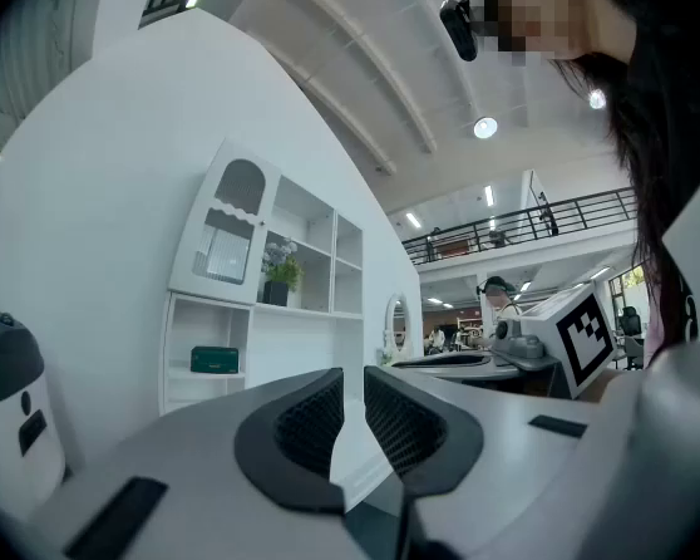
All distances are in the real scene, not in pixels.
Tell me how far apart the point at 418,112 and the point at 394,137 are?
0.967m

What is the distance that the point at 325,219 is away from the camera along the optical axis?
1143 millimetres

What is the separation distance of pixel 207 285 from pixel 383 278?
162.2cm

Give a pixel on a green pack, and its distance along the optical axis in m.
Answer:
(215, 362), 0.516 m

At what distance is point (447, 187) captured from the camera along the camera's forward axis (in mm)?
5038

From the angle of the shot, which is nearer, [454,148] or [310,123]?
[310,123]

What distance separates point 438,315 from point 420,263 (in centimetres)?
300.7

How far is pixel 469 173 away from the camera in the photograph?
15.229 feet

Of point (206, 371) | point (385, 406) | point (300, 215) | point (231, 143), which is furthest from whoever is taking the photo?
point (300, 215)

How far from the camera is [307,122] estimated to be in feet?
4.705

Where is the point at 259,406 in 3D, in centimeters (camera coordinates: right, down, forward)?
(-3.9, 5.4, 6.7)

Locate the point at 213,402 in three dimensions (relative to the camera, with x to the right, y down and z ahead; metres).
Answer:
(-0.061, 0.055, 0.065)

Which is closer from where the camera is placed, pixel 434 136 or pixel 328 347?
pixel 328 347

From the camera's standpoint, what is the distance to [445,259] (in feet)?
13.558

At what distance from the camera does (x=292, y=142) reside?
1244 millimetres

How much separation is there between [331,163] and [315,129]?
0.383 m

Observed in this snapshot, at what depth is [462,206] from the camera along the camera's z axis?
5.655m

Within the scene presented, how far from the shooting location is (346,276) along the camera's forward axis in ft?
4.163
